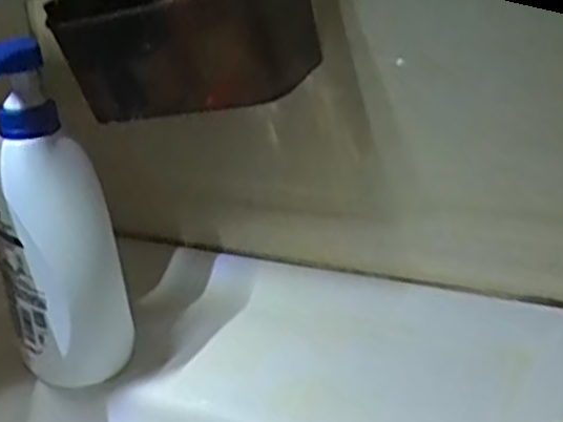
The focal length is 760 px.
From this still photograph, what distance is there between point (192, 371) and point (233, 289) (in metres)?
0.097

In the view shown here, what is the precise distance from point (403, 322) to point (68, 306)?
0.703 feet

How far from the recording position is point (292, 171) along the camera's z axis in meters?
0.557

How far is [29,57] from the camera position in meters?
0.444

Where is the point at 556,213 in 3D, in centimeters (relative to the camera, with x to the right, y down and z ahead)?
(16.6, 0.2, 47.0)

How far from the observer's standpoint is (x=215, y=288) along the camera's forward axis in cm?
57.9

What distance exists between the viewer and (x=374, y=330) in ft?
1.668

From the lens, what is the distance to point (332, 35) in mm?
516

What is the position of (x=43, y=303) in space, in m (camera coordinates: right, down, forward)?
(-0.146, 0.057, 0.462)

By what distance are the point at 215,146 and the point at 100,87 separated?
4.20 inches

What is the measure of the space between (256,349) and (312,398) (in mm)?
55

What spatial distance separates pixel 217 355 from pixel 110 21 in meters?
0.227

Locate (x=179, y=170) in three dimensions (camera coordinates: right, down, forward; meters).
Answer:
(-0.081, -0.032, 0.604)

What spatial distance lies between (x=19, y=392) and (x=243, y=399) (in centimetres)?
15.2

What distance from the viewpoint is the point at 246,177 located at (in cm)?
57.9

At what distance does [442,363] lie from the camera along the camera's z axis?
0.474 m

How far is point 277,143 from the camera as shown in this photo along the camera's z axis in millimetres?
559

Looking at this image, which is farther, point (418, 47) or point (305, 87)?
point (305, 87)

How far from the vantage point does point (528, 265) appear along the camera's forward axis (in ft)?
1.623

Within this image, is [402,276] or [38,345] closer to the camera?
[38,345]
